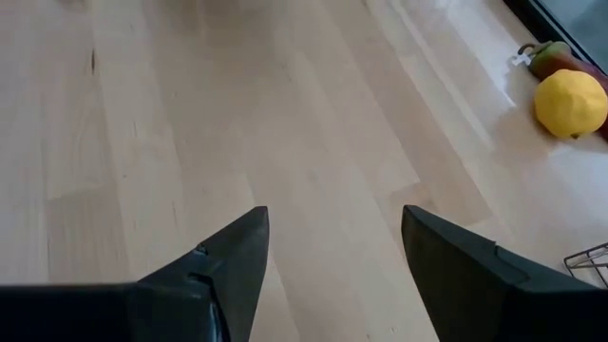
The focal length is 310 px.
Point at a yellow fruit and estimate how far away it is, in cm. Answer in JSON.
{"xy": [571, 99], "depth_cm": 27.7}
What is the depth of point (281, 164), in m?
0.253
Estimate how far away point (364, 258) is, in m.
0.229
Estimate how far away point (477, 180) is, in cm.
27.1
